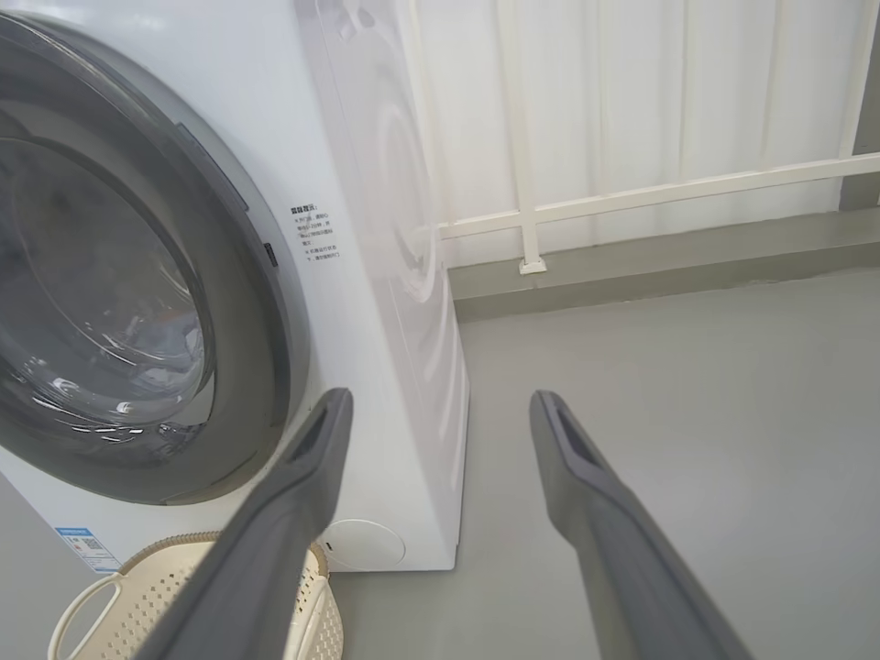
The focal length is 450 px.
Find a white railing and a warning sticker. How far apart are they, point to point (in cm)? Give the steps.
White railing: at (613, 200), depth ≈ 124.8 cm
Warning sticker: at (312, 225), depth ≈ 37.9 cm
Gap across the image ≈ 71.9 cm
Depth gap = 124.8 − 37.9 = 86.9 cm
Distance = √(gap across the image² + depth gap²) = √(71.9² + 86.9²) = 112.8 cm
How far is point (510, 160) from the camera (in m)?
1.279
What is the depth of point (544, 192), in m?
1.312
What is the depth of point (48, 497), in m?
0.637
